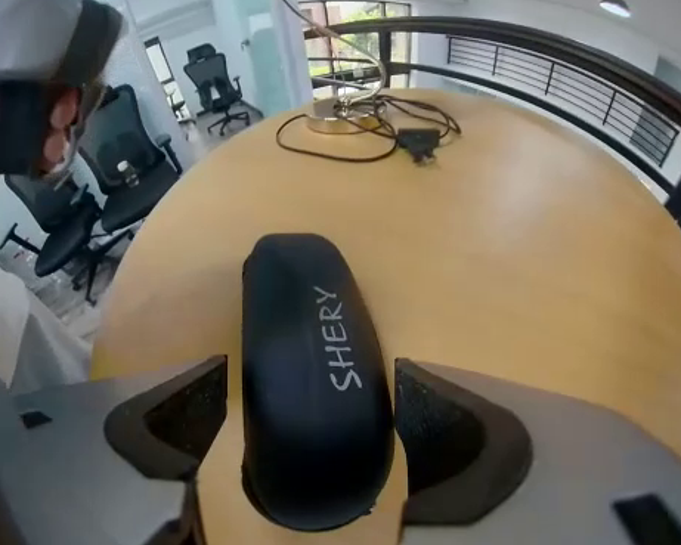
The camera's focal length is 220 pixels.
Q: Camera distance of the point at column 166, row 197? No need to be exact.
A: 26 cm
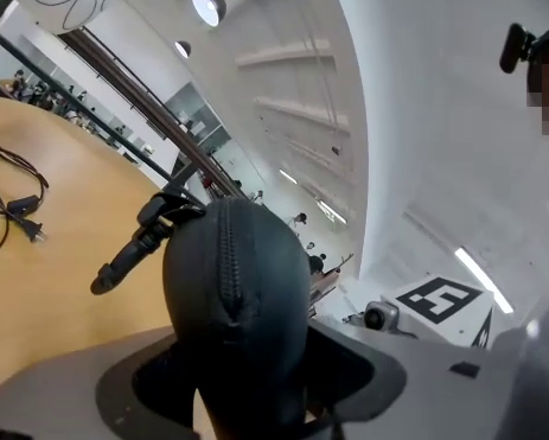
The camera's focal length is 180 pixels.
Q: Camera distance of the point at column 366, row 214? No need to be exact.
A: 248 cm
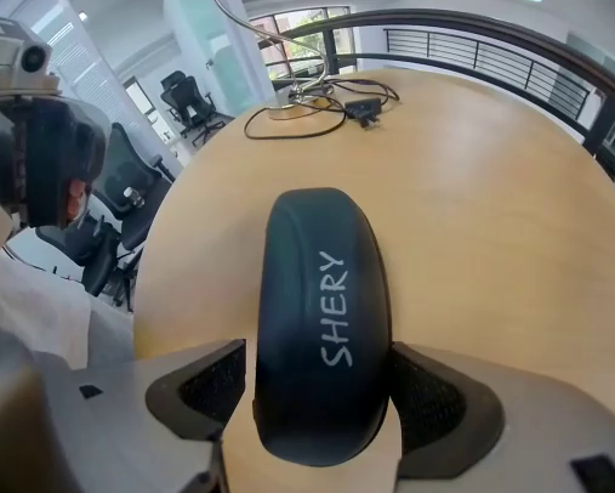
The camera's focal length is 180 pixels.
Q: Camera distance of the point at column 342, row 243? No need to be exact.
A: 10 cm
